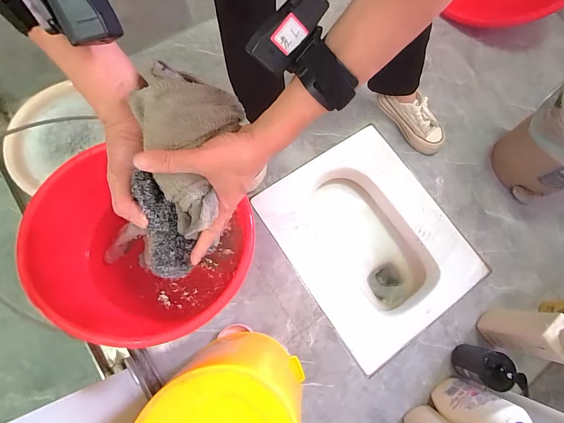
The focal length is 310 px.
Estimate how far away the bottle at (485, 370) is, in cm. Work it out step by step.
Endpoints: (450, 356), (527, 381)
Actual span ≈ 17.4 cm
Span in pixels = √((527 − 450)² + (381 − 356)²) = 81 px
Distance from the camera = focal length × actual span / span in pixels = 310 × 17.4 / 81 = 66.6 cm
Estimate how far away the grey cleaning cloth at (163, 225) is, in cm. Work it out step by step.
Endpoints: (151, 174), (169, 279)
Actual span ≈ 10.5 cm
Span in pixels = √((169 − 151)² + (279 − 174)²) = 107 px
Distance from the camera = focal length × actual span / span in pixels = 310 × 10.5 / 107 = 30.4 cm
